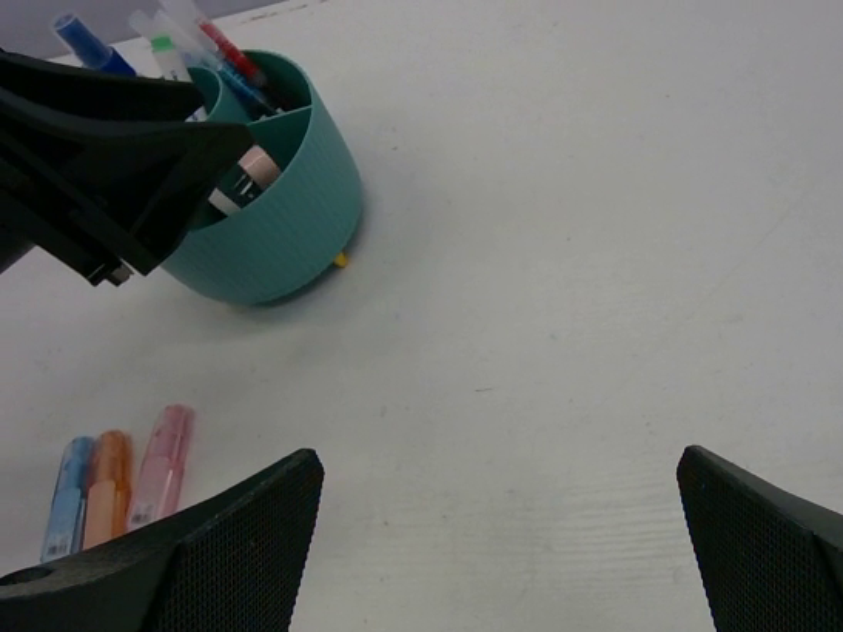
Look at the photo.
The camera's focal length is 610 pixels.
Distance from the end of the fingers to the orange marker at column 108, row 504, please. Tell me briefly. About 327 millimetres straight-line.
my fingertips and the pink marker at column 162, row 469: how far apart? Answer in a sentence. The fingertips are 304 millimetres from the pink marker at column 162, row 469.
How far forward of the tool tip is the blue marker at column 100, row 57, along the tool axis? Tell me briefly. Close to 273 millimetres.
The blue marker at column 100, row 57 left of the gripper? yes
